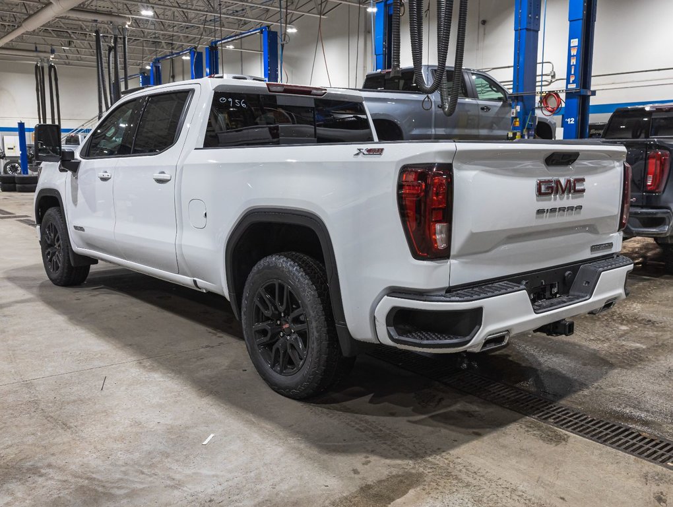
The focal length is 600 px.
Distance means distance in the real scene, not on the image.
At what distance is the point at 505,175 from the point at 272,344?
5.09 feet

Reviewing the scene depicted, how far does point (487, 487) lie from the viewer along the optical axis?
2.34 m

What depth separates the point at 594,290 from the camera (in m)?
2.96

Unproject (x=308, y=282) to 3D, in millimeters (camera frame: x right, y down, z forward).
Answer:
(-135, 138, 2879)

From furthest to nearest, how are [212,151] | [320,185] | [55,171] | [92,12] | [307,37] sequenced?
1. [307,37]
2. [92,12]
3. [55,171]
4. [212,151]
5. [320,185]

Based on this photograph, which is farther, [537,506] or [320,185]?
[320,185]

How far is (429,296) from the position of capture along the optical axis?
2412 mm

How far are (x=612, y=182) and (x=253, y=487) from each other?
7.56ft

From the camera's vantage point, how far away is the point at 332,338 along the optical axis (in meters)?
2.88

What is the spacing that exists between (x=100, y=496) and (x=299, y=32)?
25.9 metres

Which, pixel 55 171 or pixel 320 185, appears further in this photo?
pixel 55 171

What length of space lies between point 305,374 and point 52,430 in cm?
123

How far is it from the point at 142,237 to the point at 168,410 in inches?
59.6

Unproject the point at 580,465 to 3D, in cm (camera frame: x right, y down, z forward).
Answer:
(104, 90, 254)

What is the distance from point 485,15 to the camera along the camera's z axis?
1833 centimetres

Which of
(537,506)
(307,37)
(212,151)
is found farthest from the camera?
(307,37)

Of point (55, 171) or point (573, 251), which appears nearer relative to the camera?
point (573, 251)

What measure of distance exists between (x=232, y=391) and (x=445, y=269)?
1.51m

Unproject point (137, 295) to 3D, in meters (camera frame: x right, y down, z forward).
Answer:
(-1.84, 0.39, 5.52)

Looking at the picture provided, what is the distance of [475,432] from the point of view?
2.82 meters

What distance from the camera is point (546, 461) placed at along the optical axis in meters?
2.56

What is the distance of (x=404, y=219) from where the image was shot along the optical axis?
2.41m

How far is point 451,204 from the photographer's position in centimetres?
237
